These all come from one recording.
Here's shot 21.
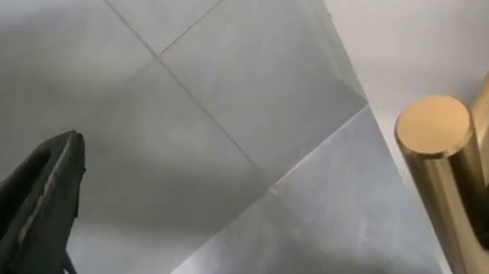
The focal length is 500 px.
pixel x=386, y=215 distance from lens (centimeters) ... 81.3
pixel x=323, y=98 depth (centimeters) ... 86.7
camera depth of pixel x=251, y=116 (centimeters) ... 82.3
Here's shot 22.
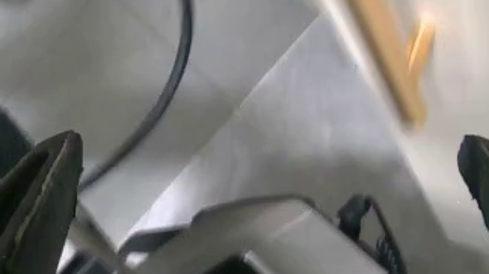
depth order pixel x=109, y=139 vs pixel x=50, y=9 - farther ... pixel x=109, y=139
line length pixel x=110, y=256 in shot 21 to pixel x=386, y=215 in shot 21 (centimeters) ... 49.6
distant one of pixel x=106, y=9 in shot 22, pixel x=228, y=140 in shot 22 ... pixel x=228, y=140 in shot 22
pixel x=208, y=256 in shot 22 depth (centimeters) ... 64.0
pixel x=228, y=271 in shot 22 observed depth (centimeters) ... 61.9
